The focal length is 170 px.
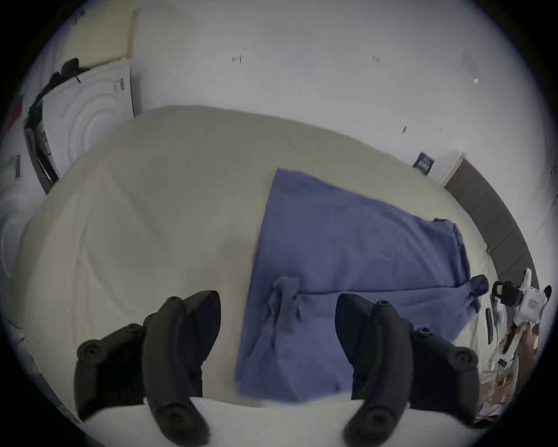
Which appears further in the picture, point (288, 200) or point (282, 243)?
point (288, 200)

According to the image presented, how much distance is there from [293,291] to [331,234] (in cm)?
13.2

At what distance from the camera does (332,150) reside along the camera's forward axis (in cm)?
60.2

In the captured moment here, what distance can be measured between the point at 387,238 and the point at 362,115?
745mm

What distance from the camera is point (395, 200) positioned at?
1.461 ft

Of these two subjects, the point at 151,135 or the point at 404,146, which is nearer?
the point at 151,135

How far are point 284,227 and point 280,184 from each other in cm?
12.1

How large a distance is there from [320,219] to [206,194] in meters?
0.226

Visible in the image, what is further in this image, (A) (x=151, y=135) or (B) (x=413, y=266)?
(A) (x=151, y=135)

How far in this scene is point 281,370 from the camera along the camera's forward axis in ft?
0.480

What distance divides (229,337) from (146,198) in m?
0.301

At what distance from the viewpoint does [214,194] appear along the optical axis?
1.001ft

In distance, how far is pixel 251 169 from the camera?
38.4 centimetres

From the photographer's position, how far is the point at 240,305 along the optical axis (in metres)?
0.192

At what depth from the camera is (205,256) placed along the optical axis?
0.223 metres

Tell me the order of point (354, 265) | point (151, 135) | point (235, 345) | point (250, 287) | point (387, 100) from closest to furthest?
1. point (235, 345)
2. point (250, 287)
3. point (354, 265)
4. point (151, 135)
5. point (387, 100)

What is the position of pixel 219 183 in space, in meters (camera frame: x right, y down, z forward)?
(-0.127, -0.086, 0.329)

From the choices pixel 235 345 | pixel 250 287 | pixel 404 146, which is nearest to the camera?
pixel 235 345

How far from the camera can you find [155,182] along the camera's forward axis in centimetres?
30.0

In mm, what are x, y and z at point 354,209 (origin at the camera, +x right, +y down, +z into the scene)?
(176, -34, 357)

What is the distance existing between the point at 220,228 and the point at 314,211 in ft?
0.595

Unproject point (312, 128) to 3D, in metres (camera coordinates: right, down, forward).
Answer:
(0.175, -0.498, 0.759)

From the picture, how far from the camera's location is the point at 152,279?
0.595 ft
